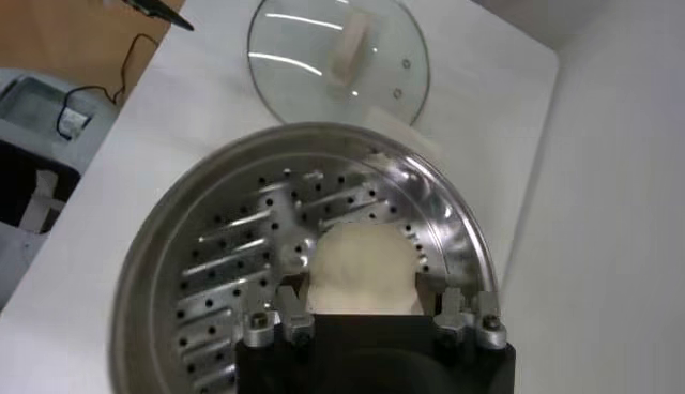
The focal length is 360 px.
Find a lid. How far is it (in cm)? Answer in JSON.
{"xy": [307, 33], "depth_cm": 53.2}
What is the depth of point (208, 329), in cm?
30.5
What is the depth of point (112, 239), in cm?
42.9
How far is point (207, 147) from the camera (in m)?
0.47
